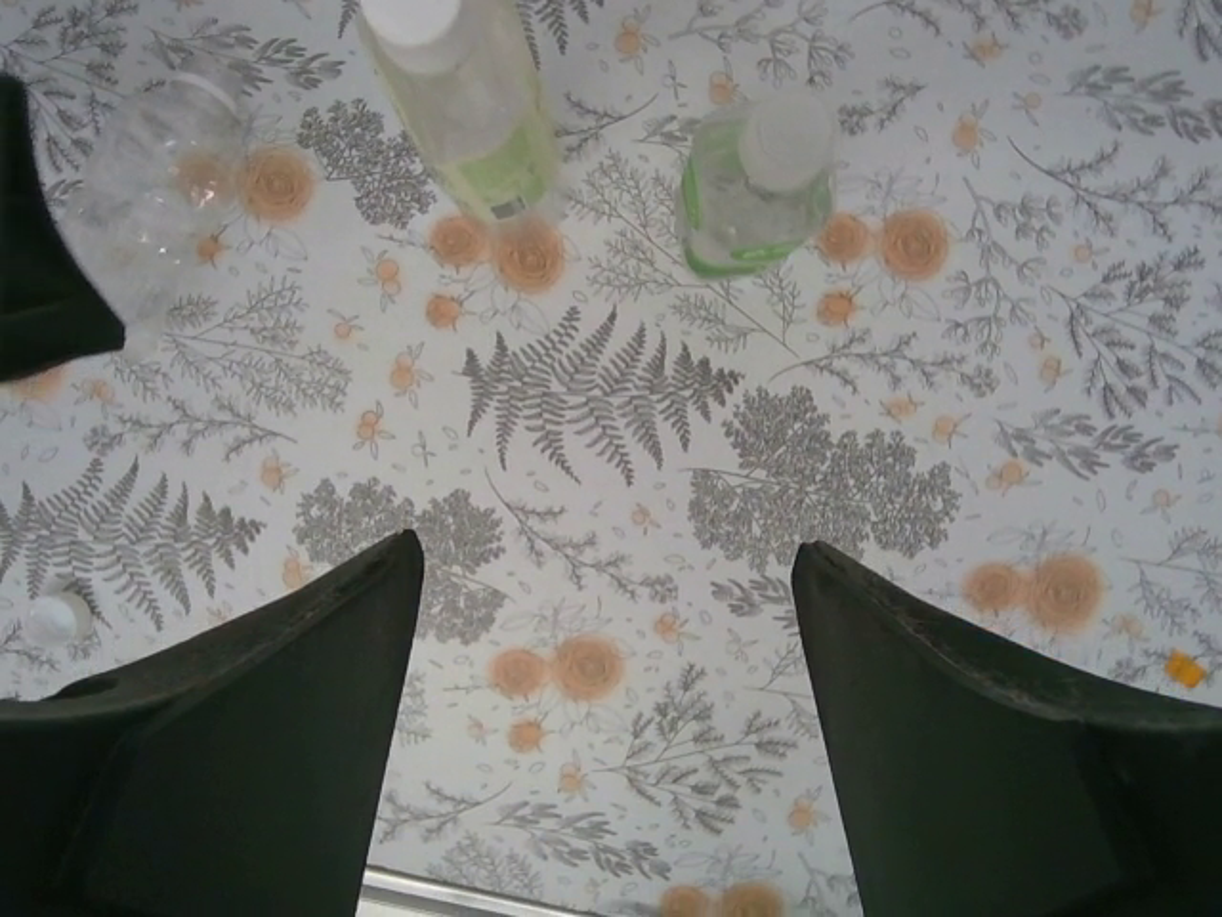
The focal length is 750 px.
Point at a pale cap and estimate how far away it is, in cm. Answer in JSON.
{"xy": [787, 134], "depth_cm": 26.2}
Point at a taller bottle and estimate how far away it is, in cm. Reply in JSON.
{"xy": [478, 115], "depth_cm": 24.2}
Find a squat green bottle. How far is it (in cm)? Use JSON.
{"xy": [745, 201], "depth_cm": 29.9}
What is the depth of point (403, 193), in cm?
41.9
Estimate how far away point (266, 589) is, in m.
0.436
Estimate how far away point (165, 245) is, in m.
0.420
